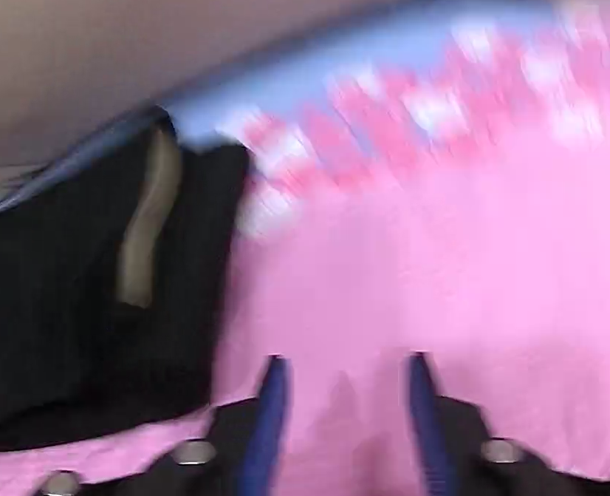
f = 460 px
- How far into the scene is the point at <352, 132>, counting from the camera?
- 28.2 centimeters
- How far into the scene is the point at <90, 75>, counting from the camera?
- 30.9 centimeters
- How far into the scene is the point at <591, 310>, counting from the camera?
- 15.7 centimeters
